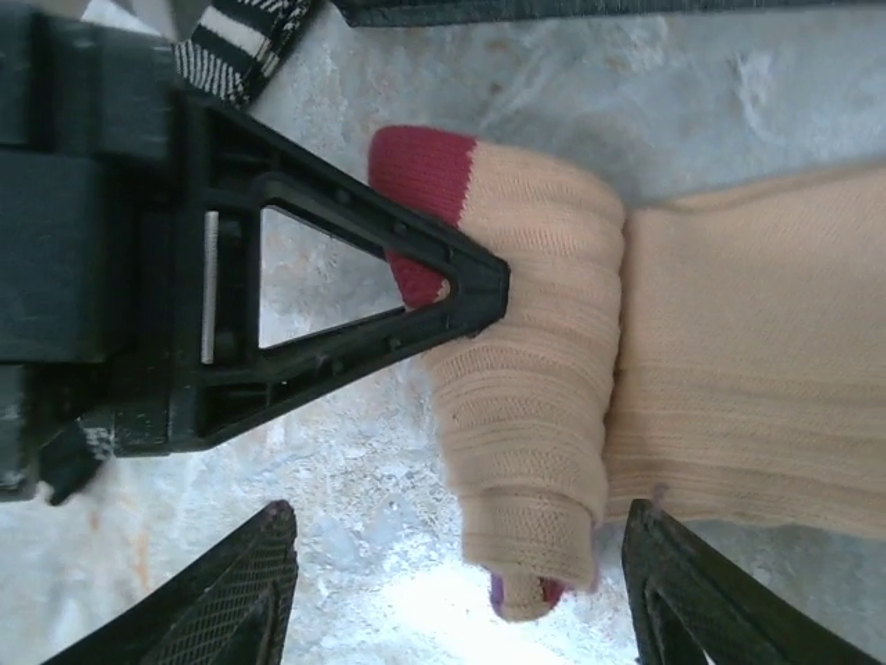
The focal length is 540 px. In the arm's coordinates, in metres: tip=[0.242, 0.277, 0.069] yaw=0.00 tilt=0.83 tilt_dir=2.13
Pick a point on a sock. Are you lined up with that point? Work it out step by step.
Sock: at (745, 414)
Spot straight below the gripper: (519, 517)
Gap right in the image ≈ 0.043 m
Gap up in the image ≈ 0.023 m
Image right, in the arm's axes = (cos(yaw), sin(yaw)) = (cos(0.00), sin(0.00)) = (1.000, 0.000)
Image up, in the arm's axes = (-sin(yaw), cos(yaw)) = (0.000, 1.000)
Move = gap right * image right + gap up * image up = 0.043 * (1.000, 0.000) + 0.023 * (0.000, 1.000) = (0.043, 0.023) m
Goal = tip + move = (0.242, 0.277) + (0.043, 0.023) = (0.285, 0.300) m
Distance to move = sqrt(0.043^2 + 0.023^2) = 0.049 m
Lined up (within 0.02 m)? 0.049 >= 0.02, so no
